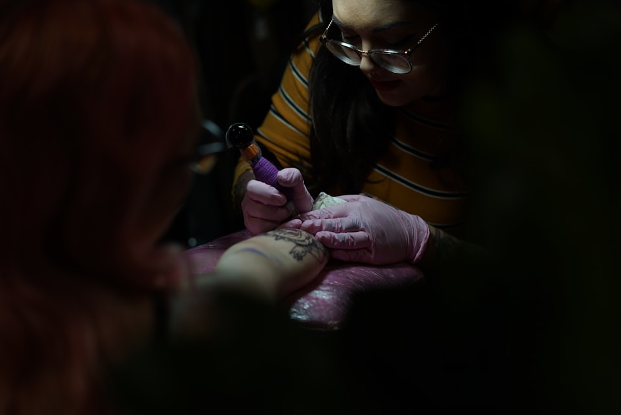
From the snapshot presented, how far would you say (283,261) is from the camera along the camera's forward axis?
1008mm

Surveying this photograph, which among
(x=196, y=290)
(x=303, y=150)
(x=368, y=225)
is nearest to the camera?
(x=196, y=290)

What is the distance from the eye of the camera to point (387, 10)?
3.73 ft

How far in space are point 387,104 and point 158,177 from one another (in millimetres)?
742

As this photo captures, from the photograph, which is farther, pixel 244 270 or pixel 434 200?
pixel 434 200

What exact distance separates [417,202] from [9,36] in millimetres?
936

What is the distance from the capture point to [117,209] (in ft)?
1.90

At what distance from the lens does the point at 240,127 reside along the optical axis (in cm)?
112

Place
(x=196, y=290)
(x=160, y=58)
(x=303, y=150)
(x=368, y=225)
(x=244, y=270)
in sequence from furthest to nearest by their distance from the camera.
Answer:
(x=303, y=150) > (x=368, y=225) > (x=244, y=270) > (x=160, y=58) > (x=196, y=290)

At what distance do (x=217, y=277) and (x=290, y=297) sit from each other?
41 cm

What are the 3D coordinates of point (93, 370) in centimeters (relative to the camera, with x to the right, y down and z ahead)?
(-17, 13, 54)

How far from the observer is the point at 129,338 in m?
0.53

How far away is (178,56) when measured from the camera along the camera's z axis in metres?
0.60

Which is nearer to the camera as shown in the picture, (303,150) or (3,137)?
(3,137)

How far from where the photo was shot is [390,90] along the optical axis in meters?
1.23

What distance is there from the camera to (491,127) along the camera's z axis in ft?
1.23

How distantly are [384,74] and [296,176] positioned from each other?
0.26 m

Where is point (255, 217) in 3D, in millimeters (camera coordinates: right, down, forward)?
(-100, 18, 1198)

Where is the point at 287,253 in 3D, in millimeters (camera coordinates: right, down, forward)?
(-37, 72, 1042)

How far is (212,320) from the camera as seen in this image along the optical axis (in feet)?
1.20

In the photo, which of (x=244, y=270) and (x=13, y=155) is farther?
(x=244, y=270)

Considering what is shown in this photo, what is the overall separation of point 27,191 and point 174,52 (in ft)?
0.57

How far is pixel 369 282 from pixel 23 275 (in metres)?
0.64
